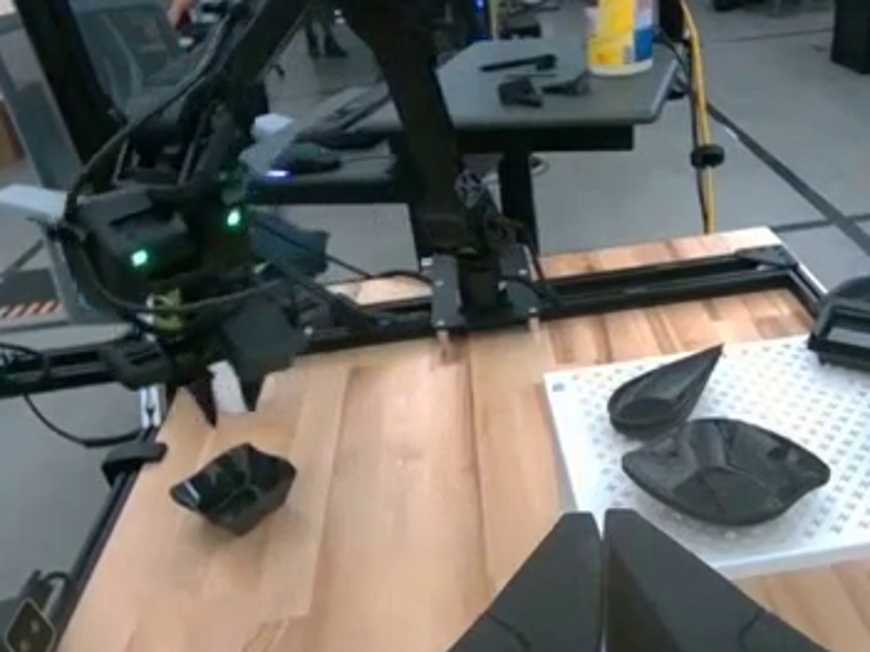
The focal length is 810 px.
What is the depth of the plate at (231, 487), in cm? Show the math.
Real size ≈ 7.9 cm
Opposite edges: (202, 514), (282, 459)
Apparent size = √((282 - 202)² + (514 - 459)²) = 97 px
Distance from the camera = focal length · real size / apparent size = 810 · 7.9 / 97 = 66.0 cm
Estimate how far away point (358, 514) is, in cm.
69.4
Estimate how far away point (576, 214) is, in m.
3.277
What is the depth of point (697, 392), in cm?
53.6
